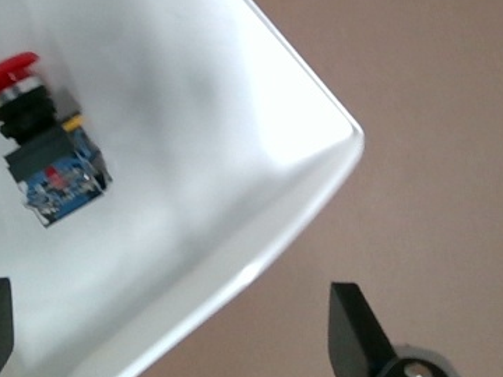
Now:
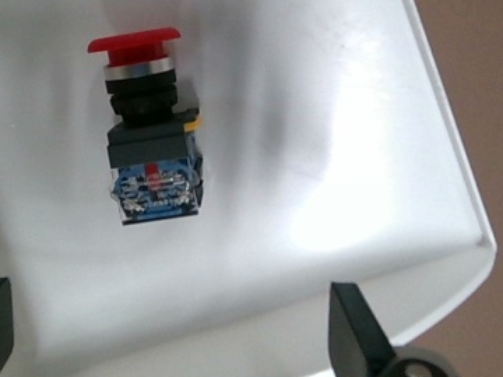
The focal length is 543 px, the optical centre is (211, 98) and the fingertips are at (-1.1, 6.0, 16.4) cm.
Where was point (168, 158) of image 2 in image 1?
[60, 157]
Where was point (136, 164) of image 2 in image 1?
[36, 172]
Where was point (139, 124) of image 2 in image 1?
[27, 139]
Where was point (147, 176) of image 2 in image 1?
[49, 179]
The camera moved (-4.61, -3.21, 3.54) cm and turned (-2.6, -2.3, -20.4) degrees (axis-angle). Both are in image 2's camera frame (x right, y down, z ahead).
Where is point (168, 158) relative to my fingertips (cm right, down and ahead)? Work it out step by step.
In image 1: (60, 157)
Lens distortion: small
With the camera's turn undone = (60, 157) rotated by (2.6, 2.3, 20.4) degrees = (76, 80)
Shift in x = 76 − 168 = -92 px
Pixels from centre = 76 − 211 = -135 px
Depth = (focal length × move right − pixels from centre × move ahead) ÷ shift = (543 × (-4.61) − (-135) × 3.54) ÷ (-92) = (-2503.23 − (-477.9)) ÷ (-92) = -2025.33 ÷ (-92) = 22.0 cm
Right of the camera = (x − centre x) × depth ÷ focal length = (168 − 211) × 22.0 ÷ 543 = -1.7 cm
Down from the camera = (y − centre y) × depth ÷ focal length = (158 − 98) × 22.0 ÷ 543 = 2.4 cm
From the fingertips = (right, down, depth) − fingertips = (-1.7, 2.4, 22.0) − (-1.1, 6.0, 16.4) = (-0.6, -3.6, 5.6) cm
Between the fingers? no
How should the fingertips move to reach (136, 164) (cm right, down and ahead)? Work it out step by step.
In image 1: (36, 172)
Lens distortion: small
With the camera's turn undone = (36, 172) rotated by (2.6, 2.3, 20.4) degrees = (50, 86)
Shift in x = 50 − 136 = -86 px
Pixels from centre = 50 − 211 = -161 px
Depth = (focal length × move right − pixels from centre × move ahead) ÷ shift = (543 × (-4.61) − (-161) × 3.54) ÷ (-86) = (-2503.23 − (-569.94)) ÷ (-86) = -1933.29 ÷ (-86) = 22.5 cm
Right of the camera = (x − centre x) × depth ÷ focal length = (136 − 211) × 22.5 ÷ 543 = -3.1 cm
Down from the camera = (y − centre y) × depth ÷ focal length = (164 − 98) × 22.5 ÷ 543 = 2.7 cm
From the fingertips = (right, down, depth) − fingertips = (-3.1, 2.7, 22.5) − (-1.1, 6.0, 16.4) = (-2.0, -3.3, 6.1) cm
Between the fingers? no
